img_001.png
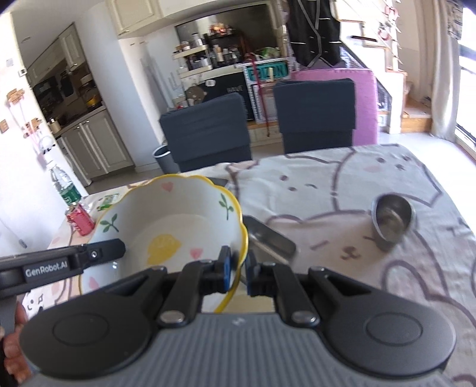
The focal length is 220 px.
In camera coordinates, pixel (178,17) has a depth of 1.41 m.
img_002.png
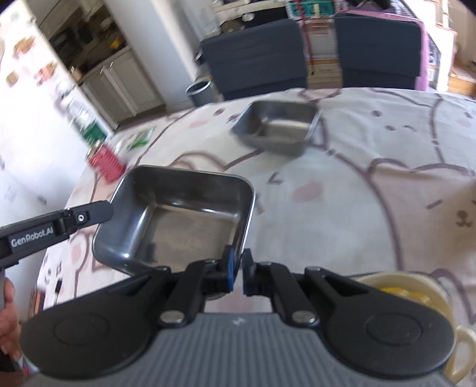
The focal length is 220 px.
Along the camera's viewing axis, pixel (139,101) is 2.18 m out.
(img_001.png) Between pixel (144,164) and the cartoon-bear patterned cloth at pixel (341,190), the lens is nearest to the cartoon-bear patterned cloth at pixel (341,190).
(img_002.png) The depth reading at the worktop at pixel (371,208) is 0.26 m.
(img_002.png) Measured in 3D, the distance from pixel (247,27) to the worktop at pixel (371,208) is 1.94 m.
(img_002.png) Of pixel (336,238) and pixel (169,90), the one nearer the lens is pixel (336,238).
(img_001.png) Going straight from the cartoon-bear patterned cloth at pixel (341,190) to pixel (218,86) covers 1.78 m.
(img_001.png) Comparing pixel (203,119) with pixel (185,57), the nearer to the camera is pixel (203,119).
